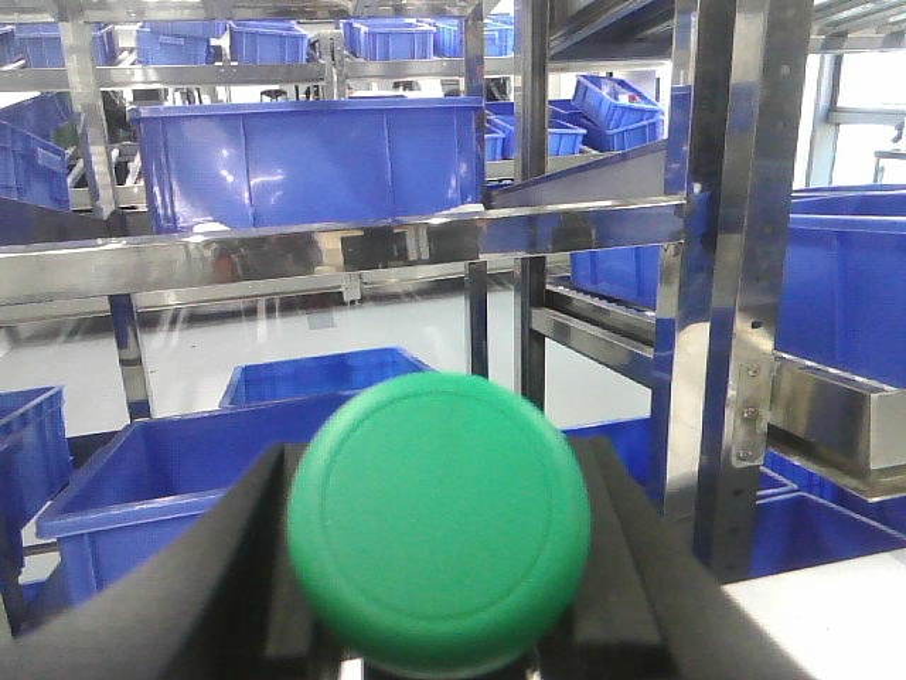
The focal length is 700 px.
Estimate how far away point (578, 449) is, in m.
0.107
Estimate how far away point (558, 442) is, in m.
0.089
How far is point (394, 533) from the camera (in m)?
0.080
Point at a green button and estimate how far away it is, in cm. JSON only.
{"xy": [439, 523], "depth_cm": 8.1}
